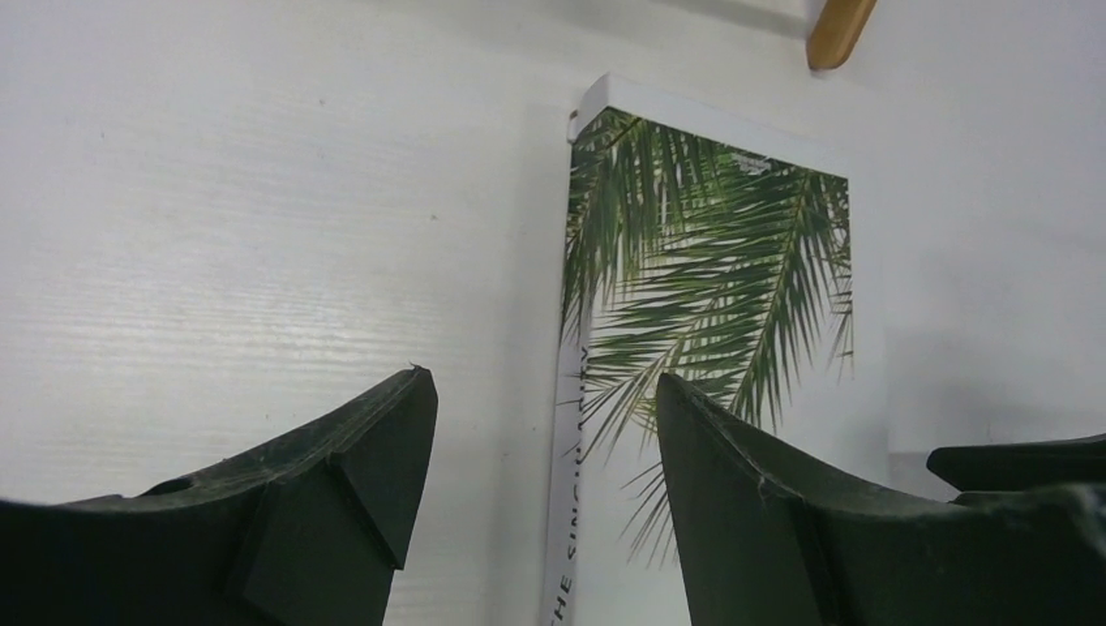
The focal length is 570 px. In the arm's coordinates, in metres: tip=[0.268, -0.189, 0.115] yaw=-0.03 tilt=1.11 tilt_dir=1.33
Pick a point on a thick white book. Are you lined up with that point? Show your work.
Thick white book: at (724, 290)
Going straight down, the gripper lands at: (455, 397)
Gap right in the picture ≈ 0.119 m
Gap up in the picture ≈ 0.052 m
Picture right, in the arm's axes = (cos(yaw), sin(yaw)) = (cos(-0.03), sin(-0.03)) = (1.000, -0.030)
Picture up, in the arm's axes = (-sin(yaw), cos(yaw)) = (0.030, 1.000)
Move = gap right · picture right + gap up · picture up = 0.119 · (1.000, -0.030) + 0.052 · (0.030, 1.000) = (0.121, 0.048) m
Goal = tip + move = (0.268, -0.189) + (0.121, 0.048) = (0.389, -0.141) m
Distance to move = √(0.121² + 0.048²) = 0.130 m
Lined up (within 0.02 m)? 0.130 ≥ 0.02, so no
